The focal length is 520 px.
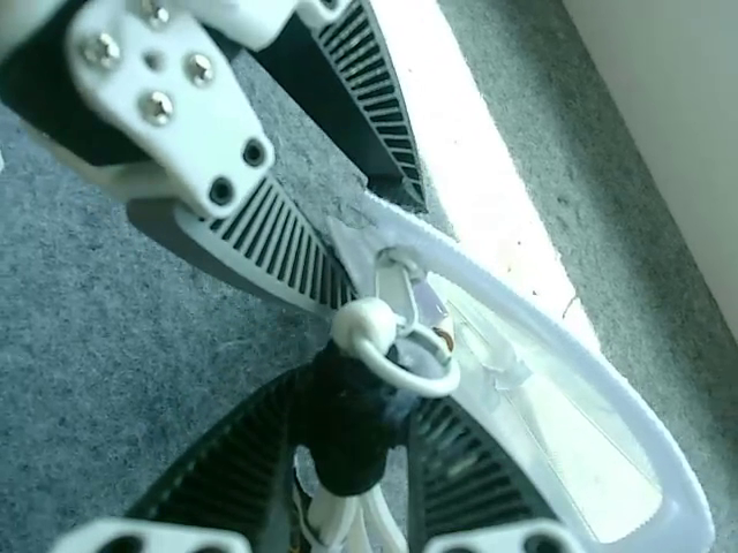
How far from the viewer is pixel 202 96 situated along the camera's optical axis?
87mm

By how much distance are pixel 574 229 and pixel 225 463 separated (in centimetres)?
38.6

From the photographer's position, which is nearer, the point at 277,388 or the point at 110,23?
the point at 110,23

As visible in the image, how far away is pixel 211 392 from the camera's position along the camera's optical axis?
253mm

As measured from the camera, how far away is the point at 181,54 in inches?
3.23

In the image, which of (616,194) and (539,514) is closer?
(539,514)

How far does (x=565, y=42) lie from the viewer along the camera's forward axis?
502 mm

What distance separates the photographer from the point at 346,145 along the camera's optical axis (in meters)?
0.144

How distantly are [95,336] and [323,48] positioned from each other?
0.187 m

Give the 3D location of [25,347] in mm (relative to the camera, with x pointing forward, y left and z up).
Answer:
(224, 153, -30)

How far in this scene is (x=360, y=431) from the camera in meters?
0.100

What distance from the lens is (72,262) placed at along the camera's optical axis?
243 mm

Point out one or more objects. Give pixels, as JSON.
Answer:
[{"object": "pouch", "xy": [554, 403]}]

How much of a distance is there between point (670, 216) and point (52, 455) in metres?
0.513

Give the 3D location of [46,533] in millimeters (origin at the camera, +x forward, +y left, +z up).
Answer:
(206, 134, -102)

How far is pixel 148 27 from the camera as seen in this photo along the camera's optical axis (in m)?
0.077

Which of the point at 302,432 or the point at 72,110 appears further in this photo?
the point at 302,432

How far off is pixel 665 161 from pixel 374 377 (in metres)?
0.492
